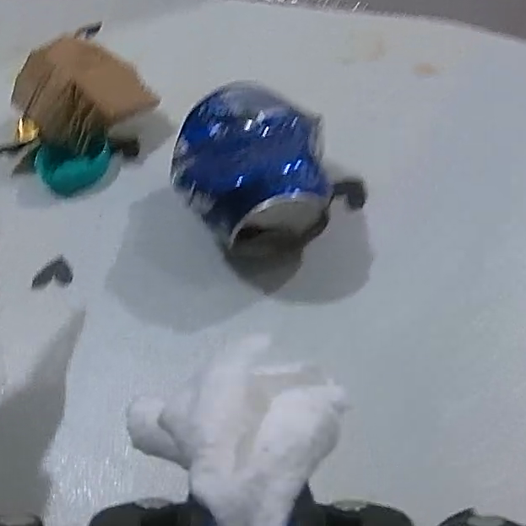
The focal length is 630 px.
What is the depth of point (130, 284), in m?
0.340
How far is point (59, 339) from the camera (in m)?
0.322
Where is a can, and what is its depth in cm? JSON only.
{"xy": [248, 170], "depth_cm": 30.2}
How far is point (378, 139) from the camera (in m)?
0.396
